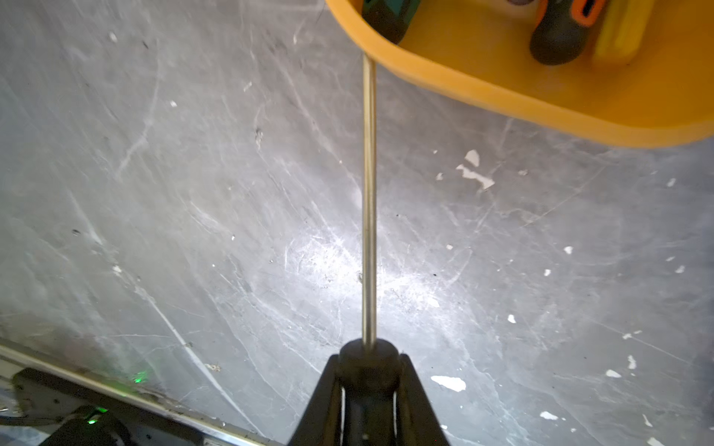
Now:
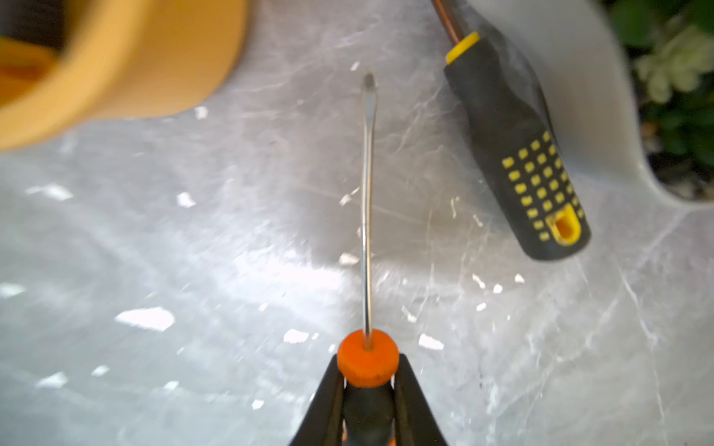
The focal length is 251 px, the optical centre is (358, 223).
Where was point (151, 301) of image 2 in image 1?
[457, 373]
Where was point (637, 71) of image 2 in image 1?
out of view
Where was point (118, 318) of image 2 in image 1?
[431, 378]
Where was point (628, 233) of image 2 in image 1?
out of view
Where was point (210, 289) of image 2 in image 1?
[501, 373]
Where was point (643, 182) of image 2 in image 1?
out of view
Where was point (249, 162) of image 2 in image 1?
[567, 302]
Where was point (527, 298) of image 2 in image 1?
out of view
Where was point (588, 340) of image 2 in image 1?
out of view
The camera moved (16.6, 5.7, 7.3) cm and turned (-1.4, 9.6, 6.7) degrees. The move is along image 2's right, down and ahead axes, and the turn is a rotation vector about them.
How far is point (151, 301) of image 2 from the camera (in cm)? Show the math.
Match in image 1: (457, 373)
Lens distortion: small, but non-square pixels can throw off triangulation
Estimated depth: about 13.4 cm
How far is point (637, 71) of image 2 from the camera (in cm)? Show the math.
Match in image 1: out of view, so can't triangulate
Estimated depth: about 7.1 cm
